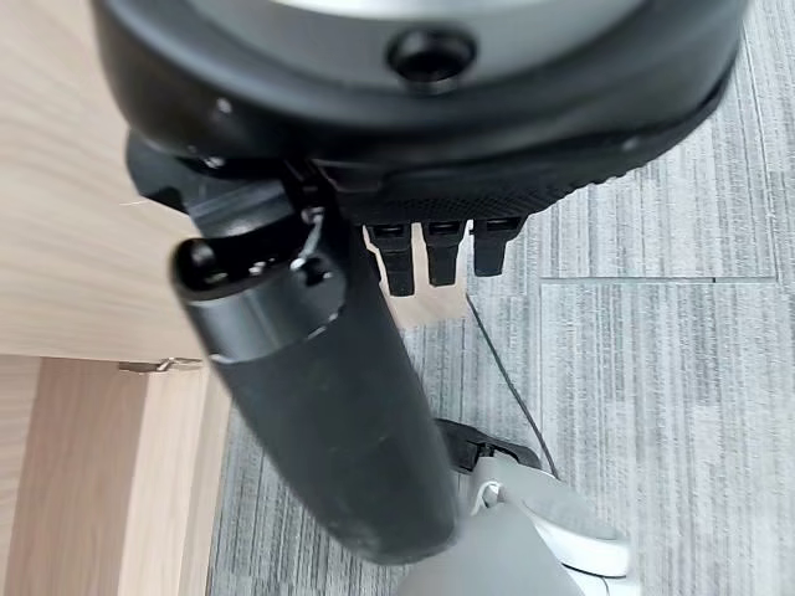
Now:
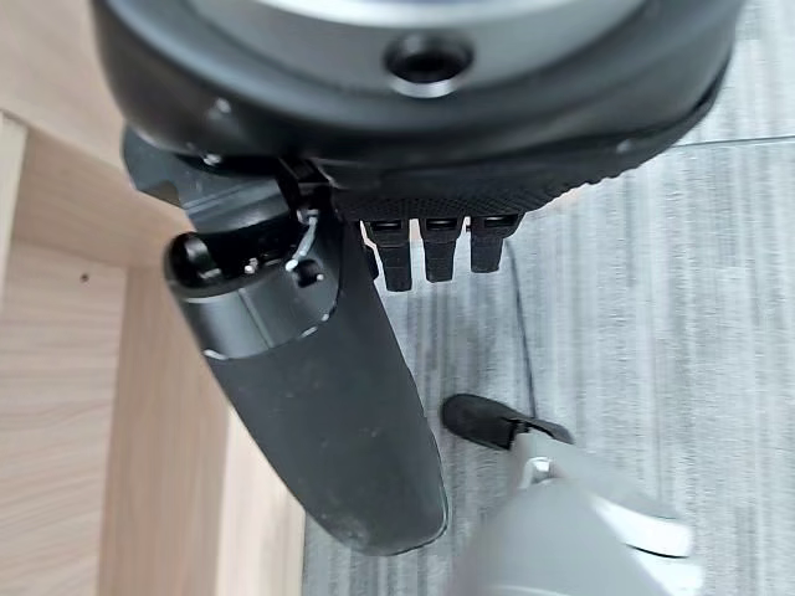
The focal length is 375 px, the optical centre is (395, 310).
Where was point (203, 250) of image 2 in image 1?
on the gripper
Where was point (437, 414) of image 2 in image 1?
hidden
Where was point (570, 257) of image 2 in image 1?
[478, 369]
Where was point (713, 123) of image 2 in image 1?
[612, 248]
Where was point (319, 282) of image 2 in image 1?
moved
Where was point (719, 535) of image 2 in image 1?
out of view
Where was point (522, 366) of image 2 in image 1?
hidden
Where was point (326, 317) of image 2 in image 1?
moved
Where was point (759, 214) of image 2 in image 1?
[654, 339]
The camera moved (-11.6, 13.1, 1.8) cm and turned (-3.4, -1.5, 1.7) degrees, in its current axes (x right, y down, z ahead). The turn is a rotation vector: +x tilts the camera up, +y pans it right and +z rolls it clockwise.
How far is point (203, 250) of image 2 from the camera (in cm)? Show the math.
Match in image 1: it moves with the camera, so can't triangulate
Depth by eye ~ 6.6 cm
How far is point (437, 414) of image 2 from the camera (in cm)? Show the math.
Match in image 1: hidden, so can't triangulate
Depth by eye ~ 57.8 cm
